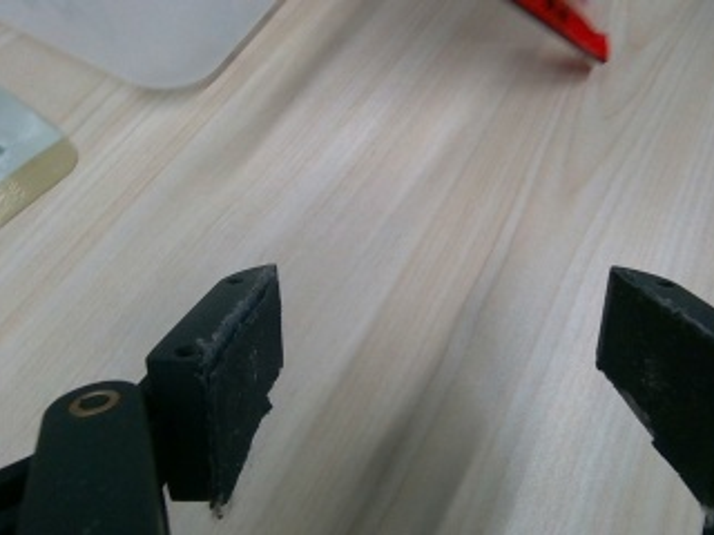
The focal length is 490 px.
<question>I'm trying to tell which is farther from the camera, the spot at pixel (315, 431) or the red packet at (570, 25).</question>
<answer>The red packet at (570, 25).</answer>
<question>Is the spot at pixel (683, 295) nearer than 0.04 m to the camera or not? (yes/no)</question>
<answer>No.</answer>
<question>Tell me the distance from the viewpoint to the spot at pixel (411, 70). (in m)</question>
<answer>0.182 m.</answer>
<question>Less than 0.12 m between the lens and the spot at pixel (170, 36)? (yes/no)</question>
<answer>No.</answer>
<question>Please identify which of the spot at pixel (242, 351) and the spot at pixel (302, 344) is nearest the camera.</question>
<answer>The spot at pixel (242, 351).</answer>
